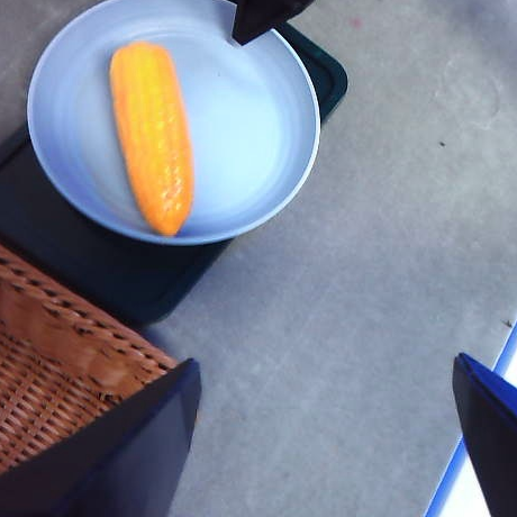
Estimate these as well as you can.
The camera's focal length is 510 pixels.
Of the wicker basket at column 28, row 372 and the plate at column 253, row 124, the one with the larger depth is the plate.
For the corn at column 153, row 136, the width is 4.7 cm.
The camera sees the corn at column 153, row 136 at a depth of 35.2 cm.
